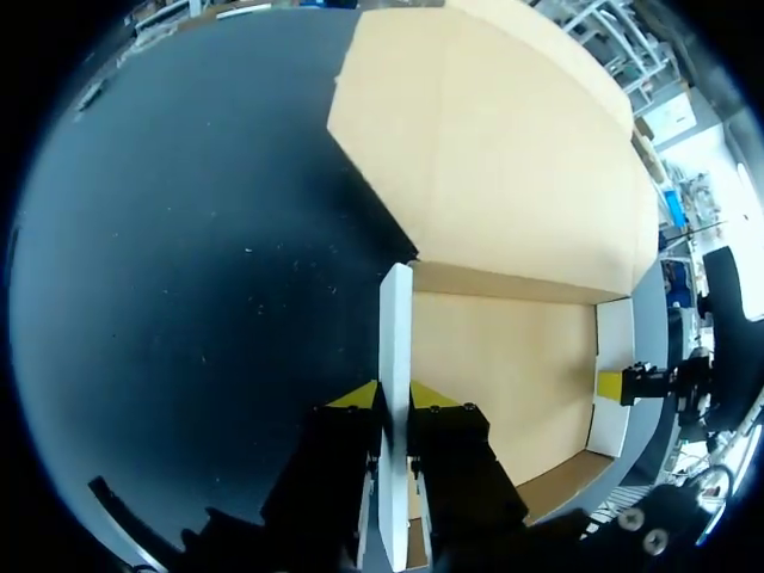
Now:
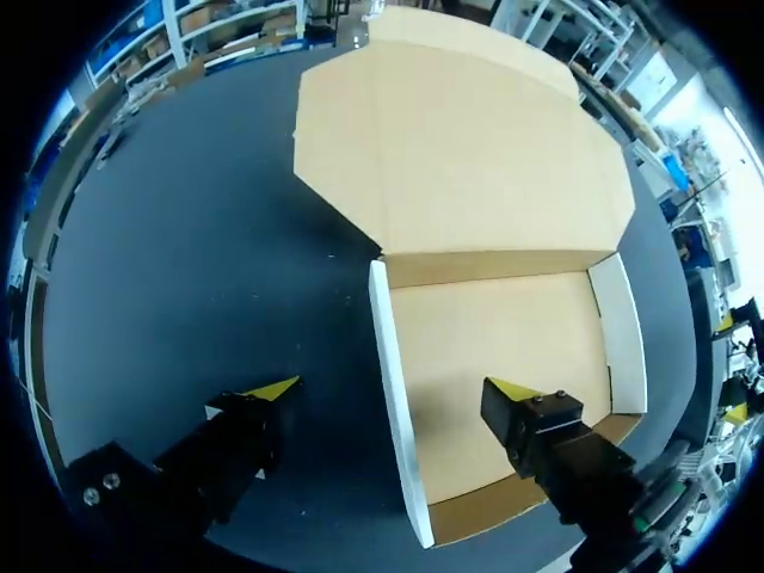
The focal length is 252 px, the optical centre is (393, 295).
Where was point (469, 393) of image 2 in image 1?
hidden
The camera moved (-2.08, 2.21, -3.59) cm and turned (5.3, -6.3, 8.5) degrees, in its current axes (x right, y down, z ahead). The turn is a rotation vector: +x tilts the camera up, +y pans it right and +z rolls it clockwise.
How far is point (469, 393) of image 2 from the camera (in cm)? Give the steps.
In image 1: hidden, so can't triangulate
Depth ≈ 13.9 cm
